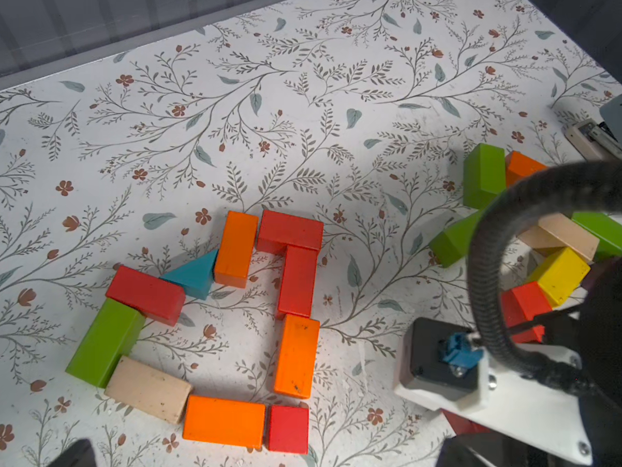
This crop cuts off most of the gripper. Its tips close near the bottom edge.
(1) Identify whether the red block at <149, 294> is left or right of the gripper in the image.
Solution: Left
(2) Left of the end effector or right of it, where's the orange brick at <301, 330>?
Solution: Right
(3) Is the light-blue block at <194, 277> positioned to the left or right of the gripper in this frame?
Solution: Left
(4) If the end effector travels 11 centimetres straight along where it's pointed, does it stop short of the orange brick at <301, 330>? True or false?
Solution: True
(5) Can you tell how far the light-blue block at <194, 277> is from the camera (centimeters)? A rough figure will do. Say it as you would aloud.
Solution: Thirty centimetres
